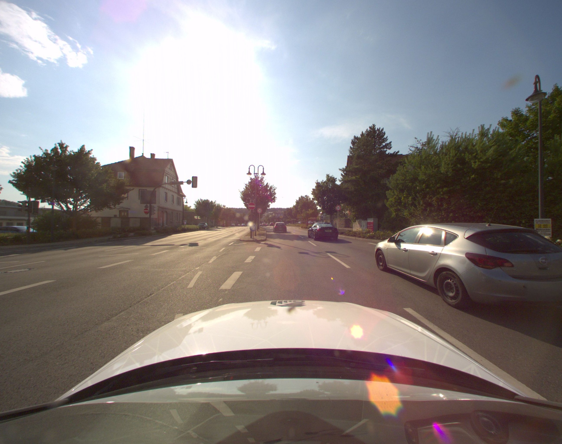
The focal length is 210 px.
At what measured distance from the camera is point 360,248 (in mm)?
11392

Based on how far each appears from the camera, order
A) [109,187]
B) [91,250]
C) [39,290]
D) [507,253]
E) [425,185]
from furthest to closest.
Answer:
[109,187]
[425,185]
[91,250]
[39,290]
[507,253]

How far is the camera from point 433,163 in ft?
45.0

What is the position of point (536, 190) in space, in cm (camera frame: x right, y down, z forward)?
(1143, -138, 956)

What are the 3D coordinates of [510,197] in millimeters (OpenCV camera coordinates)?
(11263, -1162, 10480)

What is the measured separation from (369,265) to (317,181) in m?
21.4

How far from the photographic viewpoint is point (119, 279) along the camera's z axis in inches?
222

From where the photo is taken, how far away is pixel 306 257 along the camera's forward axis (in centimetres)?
866

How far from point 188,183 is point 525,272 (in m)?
27.0

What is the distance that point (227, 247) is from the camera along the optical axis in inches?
494

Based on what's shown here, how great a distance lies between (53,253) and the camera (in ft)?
37.9

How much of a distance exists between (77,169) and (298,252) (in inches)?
931

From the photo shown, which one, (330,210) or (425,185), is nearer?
(425,185)

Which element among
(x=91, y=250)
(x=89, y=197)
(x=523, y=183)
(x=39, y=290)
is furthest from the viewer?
(x=89, y=197)

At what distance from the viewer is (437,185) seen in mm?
13561

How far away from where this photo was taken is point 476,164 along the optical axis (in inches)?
423

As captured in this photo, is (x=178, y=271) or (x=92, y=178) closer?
(x=178, y=271)

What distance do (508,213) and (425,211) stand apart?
4.58 meters

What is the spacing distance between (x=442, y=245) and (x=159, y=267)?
8.18 m

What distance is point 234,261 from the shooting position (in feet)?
26.7

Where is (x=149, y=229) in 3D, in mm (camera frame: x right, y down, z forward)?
(-18232, 1203, 28399)

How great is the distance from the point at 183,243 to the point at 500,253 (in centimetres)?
1667
